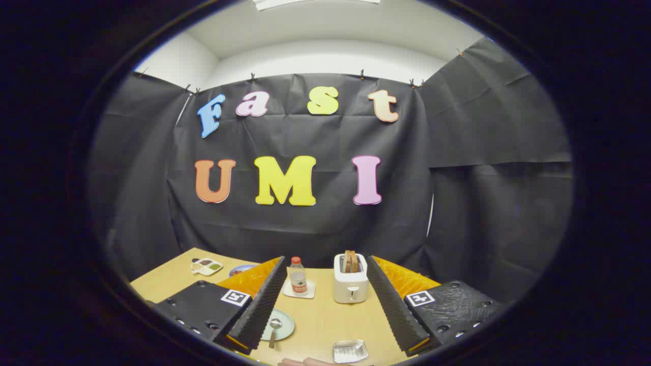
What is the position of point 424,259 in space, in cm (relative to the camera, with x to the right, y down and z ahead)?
(59.3, 53.0, 80.5)

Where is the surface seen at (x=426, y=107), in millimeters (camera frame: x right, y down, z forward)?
(649, -615, 835)

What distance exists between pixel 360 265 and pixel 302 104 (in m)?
1.049

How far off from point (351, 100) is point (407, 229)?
3.258 ft

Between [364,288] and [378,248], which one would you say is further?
[378,248]

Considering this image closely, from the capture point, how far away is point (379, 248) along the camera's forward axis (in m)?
0.893

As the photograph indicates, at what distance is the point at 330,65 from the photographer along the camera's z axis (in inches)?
36.45

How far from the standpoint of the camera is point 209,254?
2.341 ft

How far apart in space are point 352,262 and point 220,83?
1718 millimetres

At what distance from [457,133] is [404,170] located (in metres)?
0.420

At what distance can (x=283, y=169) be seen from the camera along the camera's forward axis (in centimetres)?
89.7

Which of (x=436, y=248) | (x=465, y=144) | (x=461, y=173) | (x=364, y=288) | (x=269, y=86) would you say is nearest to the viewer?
(x=364, y=288)

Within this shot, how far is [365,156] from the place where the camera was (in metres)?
0.904

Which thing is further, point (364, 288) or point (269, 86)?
point (269, 86)

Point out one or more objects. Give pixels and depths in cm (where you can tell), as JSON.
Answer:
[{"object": "small bottle", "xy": [298, 277], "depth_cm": 48.3}, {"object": "silvery wire cutlery holder", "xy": [350, 350]}, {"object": "compartment dish", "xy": [205, 265], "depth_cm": 56.1}, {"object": "pale green plate", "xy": [286, 327]}, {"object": "wooden table", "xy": [320, 318]}, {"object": "blue plate", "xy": [242, 269]}]

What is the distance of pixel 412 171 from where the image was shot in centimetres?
88.0

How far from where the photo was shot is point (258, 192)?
879 mm

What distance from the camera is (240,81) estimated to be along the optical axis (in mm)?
874
